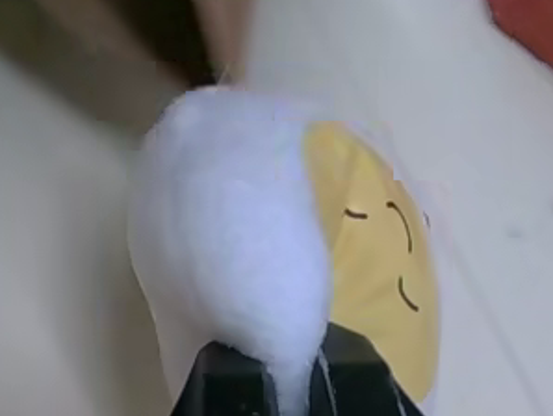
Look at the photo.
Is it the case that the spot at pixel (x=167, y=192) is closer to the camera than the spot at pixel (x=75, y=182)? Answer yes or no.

yes

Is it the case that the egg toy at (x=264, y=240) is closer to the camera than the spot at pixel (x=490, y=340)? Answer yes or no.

yes

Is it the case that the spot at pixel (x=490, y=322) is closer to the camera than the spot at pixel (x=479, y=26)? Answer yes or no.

yes

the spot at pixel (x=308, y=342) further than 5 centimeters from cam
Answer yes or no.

yes

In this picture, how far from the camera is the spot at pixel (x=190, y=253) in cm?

8.4 centimeters

